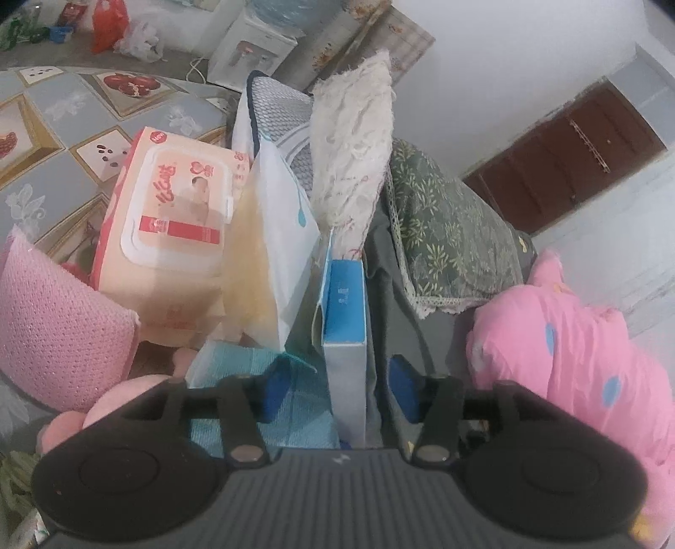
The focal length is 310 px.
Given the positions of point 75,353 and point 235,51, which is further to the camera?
point 235,51

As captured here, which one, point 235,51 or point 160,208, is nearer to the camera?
point 160,208

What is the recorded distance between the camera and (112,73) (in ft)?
0.784

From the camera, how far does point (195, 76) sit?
1.032 meters

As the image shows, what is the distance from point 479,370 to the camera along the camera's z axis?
0.377 meters

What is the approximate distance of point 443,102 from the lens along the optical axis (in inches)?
66.06

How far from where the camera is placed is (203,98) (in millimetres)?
318

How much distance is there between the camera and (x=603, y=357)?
375 mm

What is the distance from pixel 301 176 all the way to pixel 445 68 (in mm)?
1737

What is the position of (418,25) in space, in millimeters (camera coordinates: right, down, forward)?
(351, -1198, 1040)

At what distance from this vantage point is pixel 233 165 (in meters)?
0.224

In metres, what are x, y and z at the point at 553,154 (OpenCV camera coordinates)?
(1.631, -1.021, 1.860)

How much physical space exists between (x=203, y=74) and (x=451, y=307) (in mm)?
1410

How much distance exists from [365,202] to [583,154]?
2.498m

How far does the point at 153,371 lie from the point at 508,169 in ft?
8.654

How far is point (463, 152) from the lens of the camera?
7.136 ft

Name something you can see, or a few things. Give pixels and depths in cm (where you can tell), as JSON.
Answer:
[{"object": "pink spotted blanket", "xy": [591, 359], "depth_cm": 37.7}, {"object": "white pouch", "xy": [278, 236], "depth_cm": 14.2}, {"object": "cream towel", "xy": [354, 139], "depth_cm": 25.0}, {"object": "pink knitted cloth", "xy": [55, 320]}, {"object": "green pillow", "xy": [446, 236], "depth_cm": 39.6}, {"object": "blue-and-white box", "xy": [344, 338]}]
